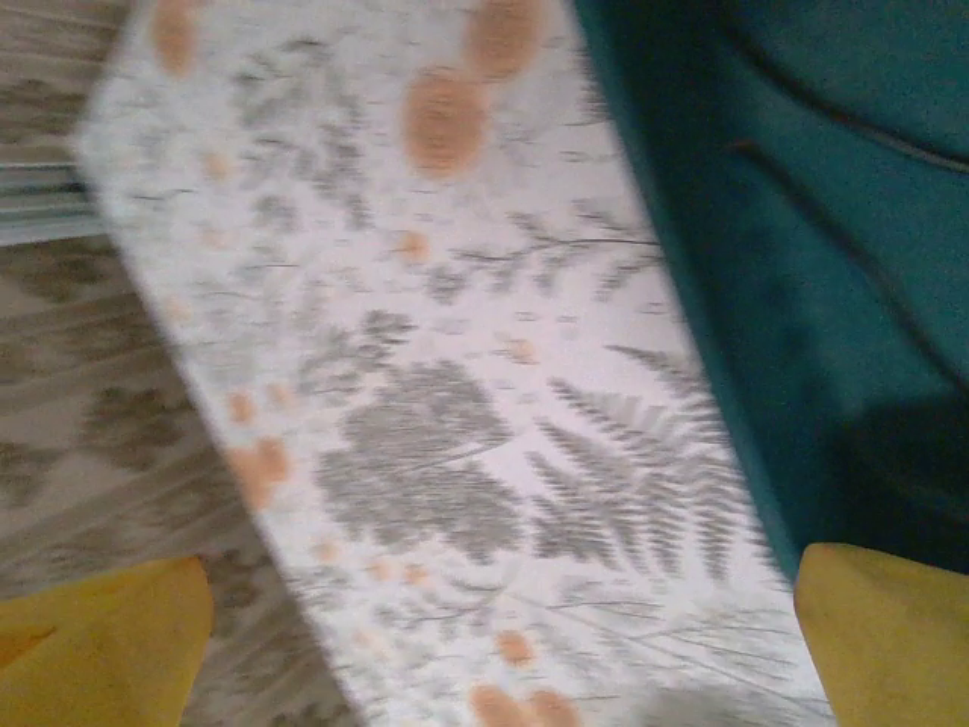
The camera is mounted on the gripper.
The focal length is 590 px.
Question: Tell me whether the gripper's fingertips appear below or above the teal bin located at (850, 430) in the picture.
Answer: In the picture, the gripper's fingertips are below the teal bin located at (850, 430).

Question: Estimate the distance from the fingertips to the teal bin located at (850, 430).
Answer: I estimate 5.2 in.

